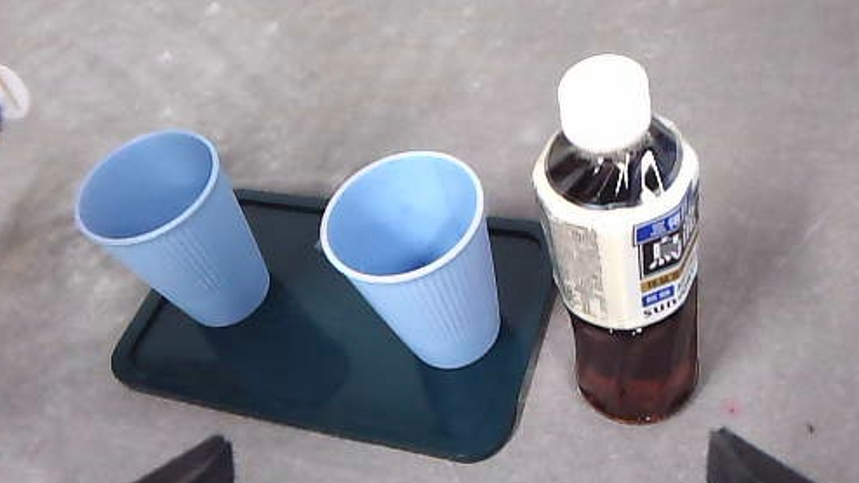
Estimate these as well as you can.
<question>Measured only along the gripper's pointing direction, how far away from the fingertips is the tray located at [232, 360] in centimeters?</question>
<answer>33 centimeters</answer>
<question>how far sideways is the tray located at [232, 360] from the tool tip
I need it in centimeters.</question>
<answer>left 15 centimeters</answer>
